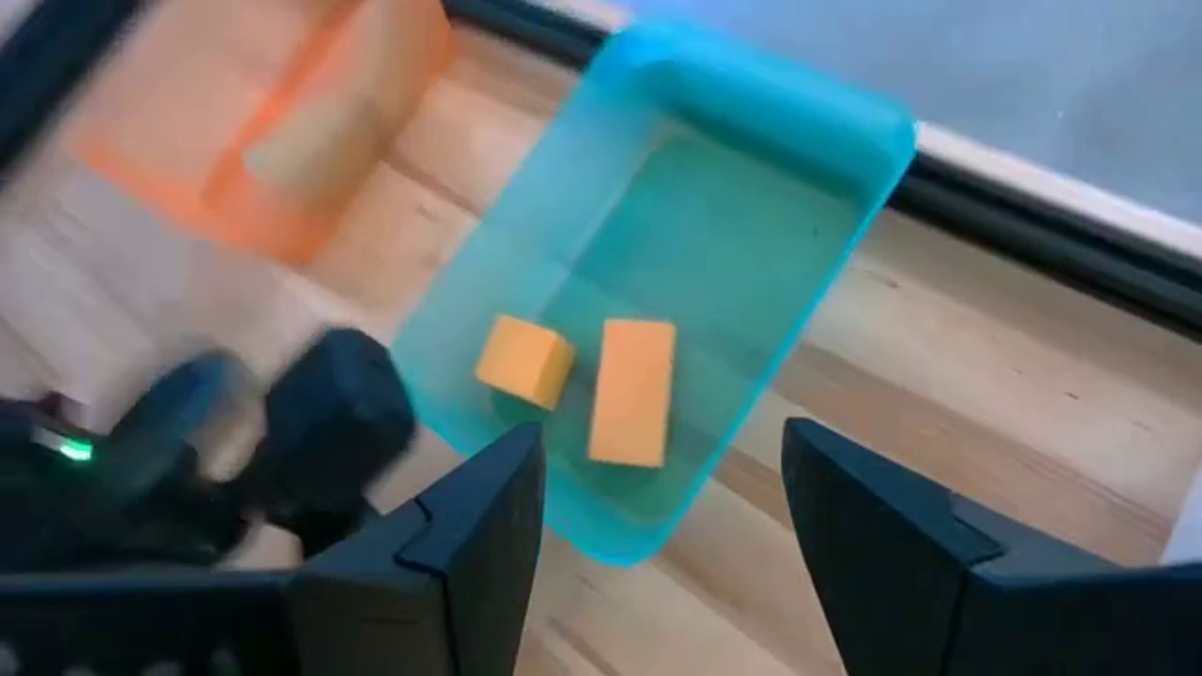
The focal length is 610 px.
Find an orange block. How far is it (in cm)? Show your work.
Location: (628, 438)
Endpoints: (625, 464), (639, 322)
Span in the image = √((639 - 625)² + (464 - 322)²) = 143 px
Real span ≈ 6.2 cm
Distance = focal length × real span / span in the image = 610 × 6.2 / 143 = 26.4 cm
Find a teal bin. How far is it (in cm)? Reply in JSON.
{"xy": [690, 203], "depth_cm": 29.3}
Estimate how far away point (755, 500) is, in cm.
25.1
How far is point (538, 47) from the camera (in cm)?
33.9
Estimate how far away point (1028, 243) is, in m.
0.24
